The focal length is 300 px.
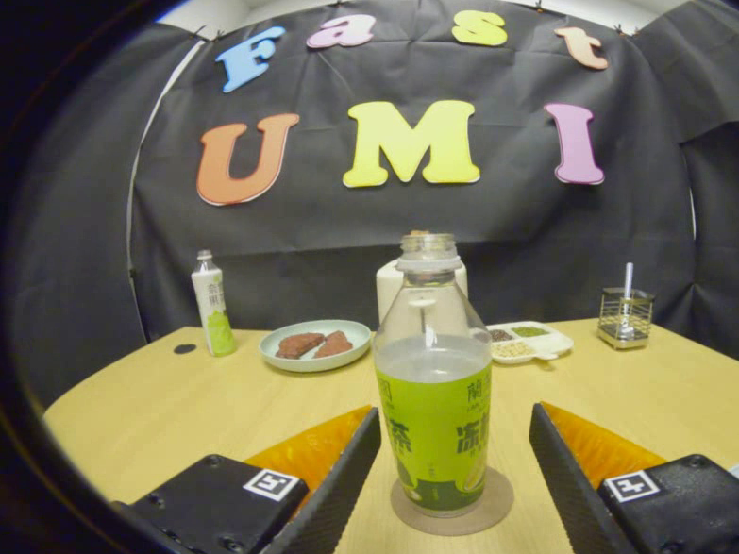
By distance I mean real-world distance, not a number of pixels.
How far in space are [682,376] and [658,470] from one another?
15.25 inches

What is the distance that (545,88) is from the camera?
595 mm

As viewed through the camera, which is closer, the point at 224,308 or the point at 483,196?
the point at 224,308

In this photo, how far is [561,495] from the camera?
0.210 feet

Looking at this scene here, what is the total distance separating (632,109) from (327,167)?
3.115 feet

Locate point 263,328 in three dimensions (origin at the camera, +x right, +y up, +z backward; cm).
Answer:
(-27.6, -14.2, -73.0)

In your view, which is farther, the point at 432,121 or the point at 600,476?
the point at 432,121

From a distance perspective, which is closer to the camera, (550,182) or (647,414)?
(647,414)

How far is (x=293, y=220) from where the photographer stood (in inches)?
27.93

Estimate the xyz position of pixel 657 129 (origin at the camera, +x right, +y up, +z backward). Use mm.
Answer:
(848, 592, -518)

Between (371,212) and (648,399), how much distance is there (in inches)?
26.12

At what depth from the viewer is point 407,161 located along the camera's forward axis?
68.0 cm

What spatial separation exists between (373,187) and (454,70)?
47.4 cm

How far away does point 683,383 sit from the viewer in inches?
8.05

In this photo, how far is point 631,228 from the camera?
0.585 meters

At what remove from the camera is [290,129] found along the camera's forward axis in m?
0.709

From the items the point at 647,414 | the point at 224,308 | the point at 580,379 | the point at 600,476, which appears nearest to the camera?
the point at 600,476

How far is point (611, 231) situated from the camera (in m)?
0.600

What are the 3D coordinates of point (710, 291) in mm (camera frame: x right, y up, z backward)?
(972, -32, -456)

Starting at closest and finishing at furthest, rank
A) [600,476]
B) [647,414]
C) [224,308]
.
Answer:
[600,476], [647,414], [224,308]

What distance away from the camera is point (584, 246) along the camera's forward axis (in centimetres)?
61.7

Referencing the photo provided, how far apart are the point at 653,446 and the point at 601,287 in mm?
615

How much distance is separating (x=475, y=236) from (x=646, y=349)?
1.513 feet
